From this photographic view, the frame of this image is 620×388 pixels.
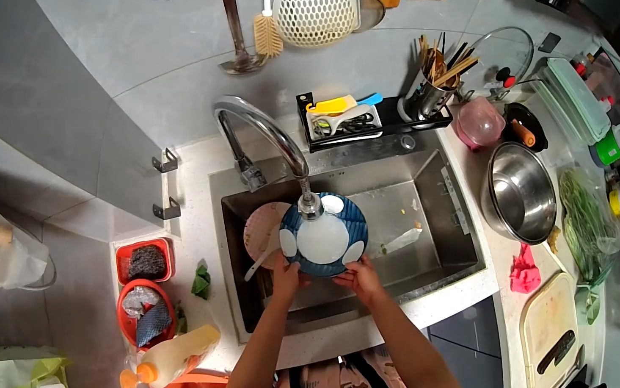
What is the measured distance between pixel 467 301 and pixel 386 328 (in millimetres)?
297

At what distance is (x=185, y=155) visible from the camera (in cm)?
71.2

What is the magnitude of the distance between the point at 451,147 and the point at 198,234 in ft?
2.514

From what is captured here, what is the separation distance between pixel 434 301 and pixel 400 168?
1.584 ft

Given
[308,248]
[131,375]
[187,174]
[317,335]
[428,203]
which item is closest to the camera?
[131,375]

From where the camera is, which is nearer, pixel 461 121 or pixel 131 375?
pixel 131 375

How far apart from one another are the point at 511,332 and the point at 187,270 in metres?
0.929

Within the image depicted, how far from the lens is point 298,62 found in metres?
0.512

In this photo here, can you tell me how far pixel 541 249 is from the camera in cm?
60.2

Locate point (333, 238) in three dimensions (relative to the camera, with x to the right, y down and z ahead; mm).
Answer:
(57, 107, 628)

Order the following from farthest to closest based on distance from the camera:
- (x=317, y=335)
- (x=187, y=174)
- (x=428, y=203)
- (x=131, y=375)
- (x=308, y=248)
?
(x=428, y=203), (x=187, y=174), (x=308, y=248), (x=317, y=335), (x=131, y=375)

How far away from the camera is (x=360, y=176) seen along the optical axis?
0.820m

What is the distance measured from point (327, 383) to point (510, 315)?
0.559 metres

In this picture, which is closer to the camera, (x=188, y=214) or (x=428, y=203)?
(x=188, y=214)

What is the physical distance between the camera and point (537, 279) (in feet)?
1.708

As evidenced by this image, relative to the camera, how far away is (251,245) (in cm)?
75.1

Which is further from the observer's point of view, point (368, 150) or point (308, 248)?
point (368, 150)

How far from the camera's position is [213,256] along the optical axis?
23.88 inches

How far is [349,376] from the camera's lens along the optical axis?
0.440 metres

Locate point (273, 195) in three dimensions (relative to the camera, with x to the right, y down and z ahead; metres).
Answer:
(-0.111, 0.006, 0.799)

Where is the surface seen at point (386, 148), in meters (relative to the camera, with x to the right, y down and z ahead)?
(0.214, -0.127, 0.701)

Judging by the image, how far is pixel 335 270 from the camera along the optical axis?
0.562 metres

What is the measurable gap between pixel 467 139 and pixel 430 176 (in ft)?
0.584
